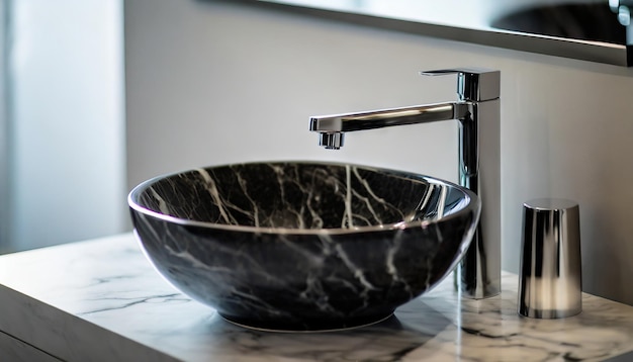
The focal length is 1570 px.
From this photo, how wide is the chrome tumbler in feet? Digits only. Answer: 0.2
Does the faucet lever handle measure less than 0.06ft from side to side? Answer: No
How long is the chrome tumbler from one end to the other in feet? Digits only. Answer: 0.4
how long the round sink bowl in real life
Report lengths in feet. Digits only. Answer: 1.2
